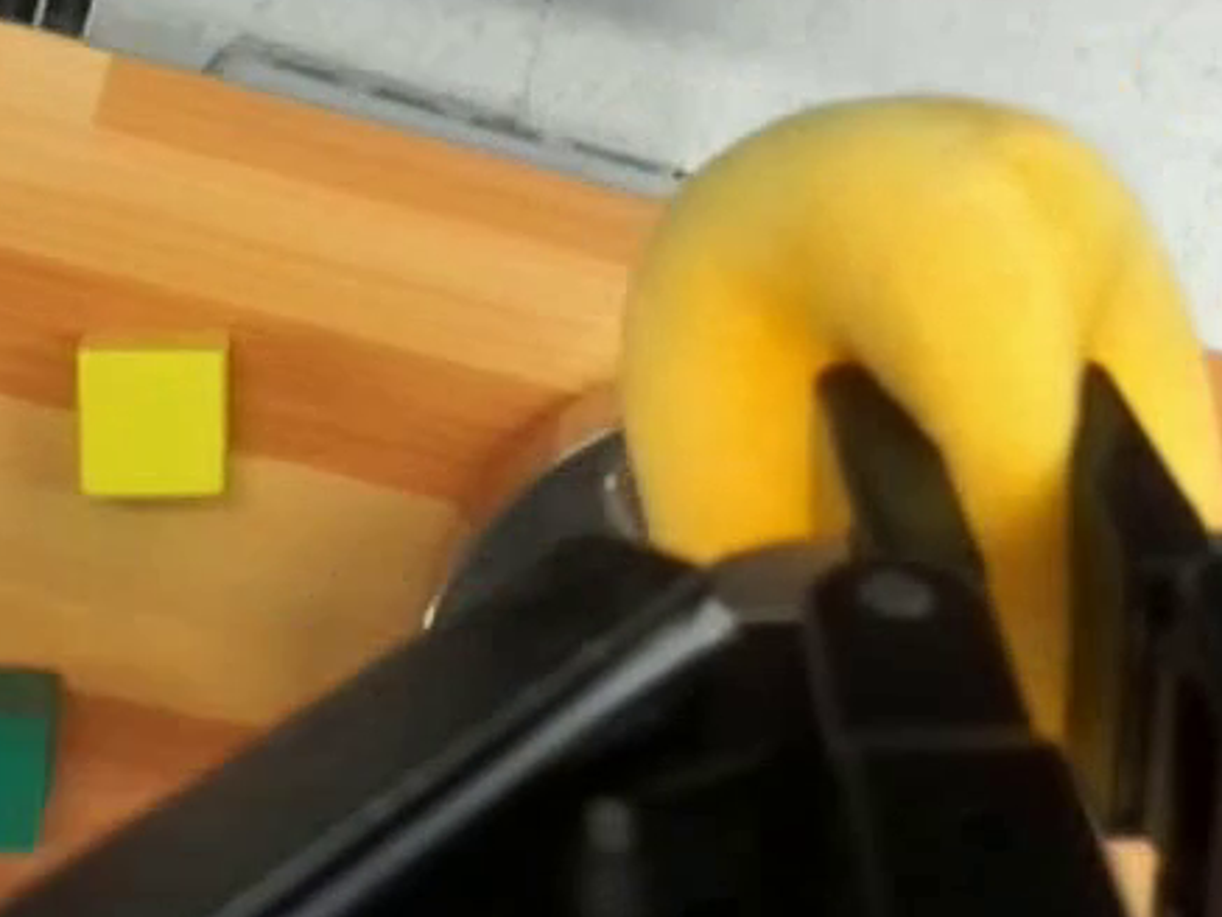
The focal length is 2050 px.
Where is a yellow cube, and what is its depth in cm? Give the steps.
Position in the image: (152, 415)
Edge pixels: (153, 339), (153, 501)
Apparent size = 501 − 339 = 162 px
True size ≈ 3.3 cm
Depth = focal length × true size ÷ apparent size = 2050 × 3.3 ÷ 162 = 41.8 cm
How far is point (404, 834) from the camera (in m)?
0.10
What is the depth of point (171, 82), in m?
0.43
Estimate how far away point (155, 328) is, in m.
0.44
